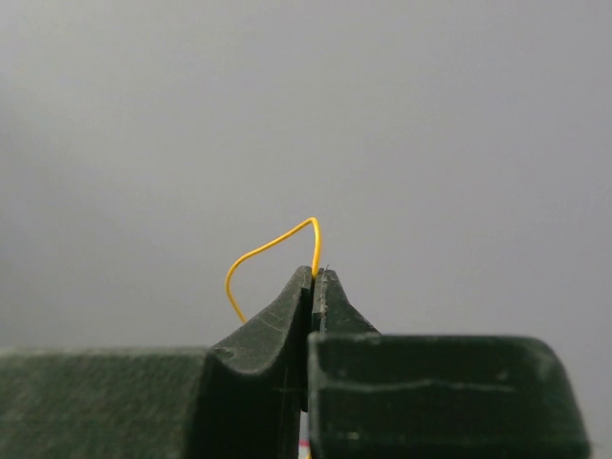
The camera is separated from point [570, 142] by 0.410 m.
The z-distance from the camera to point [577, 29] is 0.377 m.
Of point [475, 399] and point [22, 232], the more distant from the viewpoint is point [22, 232].
